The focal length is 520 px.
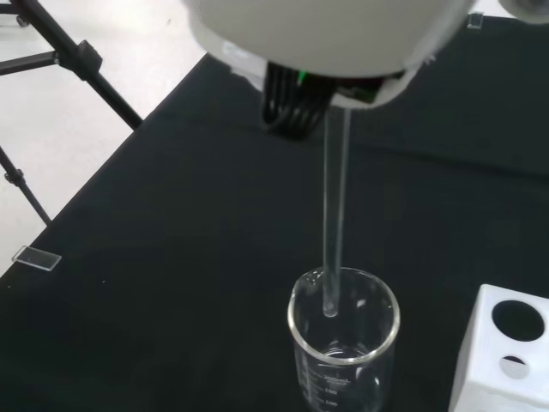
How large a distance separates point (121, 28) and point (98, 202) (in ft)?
7.38

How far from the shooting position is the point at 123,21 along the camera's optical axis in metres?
2.61

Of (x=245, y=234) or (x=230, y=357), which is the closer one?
(x=230, y=357)

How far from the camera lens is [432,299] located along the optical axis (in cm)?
43.7

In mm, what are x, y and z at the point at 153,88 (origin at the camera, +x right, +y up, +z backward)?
(-505, 486, -2163)

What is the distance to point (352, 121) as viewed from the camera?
61.9 cm

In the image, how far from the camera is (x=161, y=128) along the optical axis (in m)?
0.65

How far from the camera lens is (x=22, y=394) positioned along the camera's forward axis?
1.356 ft

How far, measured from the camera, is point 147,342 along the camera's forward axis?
1.427ft

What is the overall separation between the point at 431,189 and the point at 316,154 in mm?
130

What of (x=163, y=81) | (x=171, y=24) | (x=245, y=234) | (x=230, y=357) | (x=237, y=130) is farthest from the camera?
(x=171, y=24)

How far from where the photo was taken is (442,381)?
0.39 m

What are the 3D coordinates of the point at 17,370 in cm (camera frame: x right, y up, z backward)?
(-21.0, -13.3, -42.8)

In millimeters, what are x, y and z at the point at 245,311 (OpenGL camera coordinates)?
(-27, -89, -447)

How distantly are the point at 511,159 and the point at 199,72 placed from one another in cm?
41.9

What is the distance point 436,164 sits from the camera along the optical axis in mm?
553

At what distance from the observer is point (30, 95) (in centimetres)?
222.9

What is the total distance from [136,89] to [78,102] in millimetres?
241

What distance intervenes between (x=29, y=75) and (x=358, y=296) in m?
2.40

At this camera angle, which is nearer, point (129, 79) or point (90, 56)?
point (90, 56)

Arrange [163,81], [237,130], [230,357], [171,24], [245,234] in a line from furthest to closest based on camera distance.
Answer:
[171,24]
[163,81]
[237,130]
[245,234]
[230,357]

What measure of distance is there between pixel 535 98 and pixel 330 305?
415 millimetres

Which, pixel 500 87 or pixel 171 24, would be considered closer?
pixel 500 87
